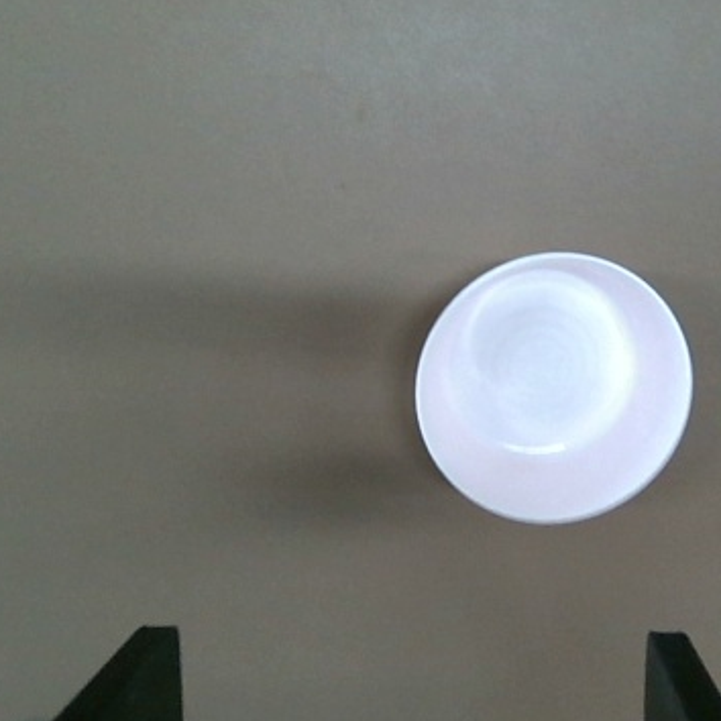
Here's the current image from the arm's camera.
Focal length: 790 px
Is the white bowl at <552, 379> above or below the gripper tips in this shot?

Above

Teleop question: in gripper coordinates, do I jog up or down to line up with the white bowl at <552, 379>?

Up

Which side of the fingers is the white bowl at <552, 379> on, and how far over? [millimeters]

Right by 51 mm

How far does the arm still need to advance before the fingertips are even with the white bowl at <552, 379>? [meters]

0.219 m

